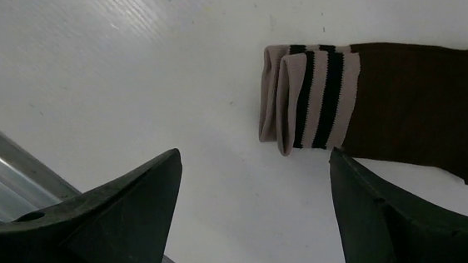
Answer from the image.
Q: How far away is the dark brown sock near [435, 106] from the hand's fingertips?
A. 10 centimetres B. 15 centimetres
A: B
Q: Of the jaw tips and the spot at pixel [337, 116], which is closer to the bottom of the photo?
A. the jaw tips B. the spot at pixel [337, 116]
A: A
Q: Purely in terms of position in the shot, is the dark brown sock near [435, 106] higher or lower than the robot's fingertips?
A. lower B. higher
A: B
